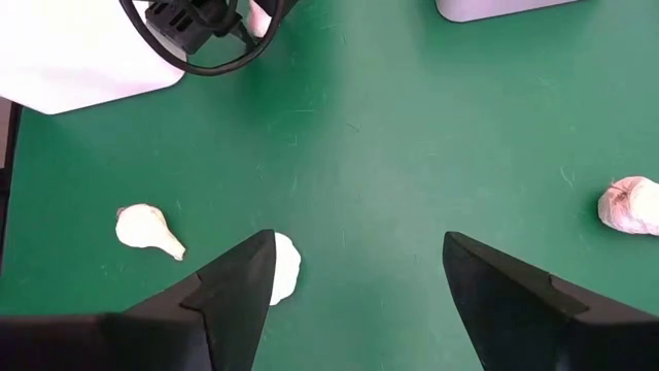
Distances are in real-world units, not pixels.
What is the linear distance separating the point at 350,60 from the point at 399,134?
0.327 feet

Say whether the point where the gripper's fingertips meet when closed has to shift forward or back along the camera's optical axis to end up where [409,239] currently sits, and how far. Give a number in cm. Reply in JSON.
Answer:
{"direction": "forward", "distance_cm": 19.2}

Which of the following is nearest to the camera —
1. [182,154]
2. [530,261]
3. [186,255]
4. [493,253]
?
[493,253]

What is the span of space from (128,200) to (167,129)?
84 mm

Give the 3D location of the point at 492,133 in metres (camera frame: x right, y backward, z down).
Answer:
(0.156, -0.319, -0.052)

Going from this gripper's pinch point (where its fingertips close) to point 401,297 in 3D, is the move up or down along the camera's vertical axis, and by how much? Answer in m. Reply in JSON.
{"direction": "down", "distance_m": 0.077}

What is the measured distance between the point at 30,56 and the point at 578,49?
1.692 ft

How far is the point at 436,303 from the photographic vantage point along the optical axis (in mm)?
285

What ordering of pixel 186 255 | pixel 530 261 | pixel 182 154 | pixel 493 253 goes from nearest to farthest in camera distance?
pixel 493 253 → pixel 530 261 → pixel 186 255 → pixel 182 154

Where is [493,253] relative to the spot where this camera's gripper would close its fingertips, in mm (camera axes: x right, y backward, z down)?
(33, 21, -1)

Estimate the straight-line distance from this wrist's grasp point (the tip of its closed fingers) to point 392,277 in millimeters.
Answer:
200

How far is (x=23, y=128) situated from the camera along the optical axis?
1.242ft

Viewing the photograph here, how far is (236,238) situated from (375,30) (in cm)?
26.4

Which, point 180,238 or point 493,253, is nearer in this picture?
point 493,253

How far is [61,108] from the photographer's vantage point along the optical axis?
367 millimetres

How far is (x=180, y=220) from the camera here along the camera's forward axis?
33.0 cm

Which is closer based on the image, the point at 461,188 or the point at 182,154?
the point at 461,188

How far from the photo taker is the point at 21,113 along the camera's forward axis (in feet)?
1.259

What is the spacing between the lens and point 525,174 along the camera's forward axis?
1.001 ft

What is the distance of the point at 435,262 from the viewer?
294 millimetres

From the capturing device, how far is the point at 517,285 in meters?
0.070

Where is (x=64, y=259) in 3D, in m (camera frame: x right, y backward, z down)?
(-0.266, -0.332, 0.072)

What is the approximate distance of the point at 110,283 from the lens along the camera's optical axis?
320 mm

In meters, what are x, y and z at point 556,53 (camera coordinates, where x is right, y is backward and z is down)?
(0.229, -0.333, -0.135)

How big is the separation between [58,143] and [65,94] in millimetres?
61

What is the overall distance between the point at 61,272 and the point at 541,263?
45.0 centimetres
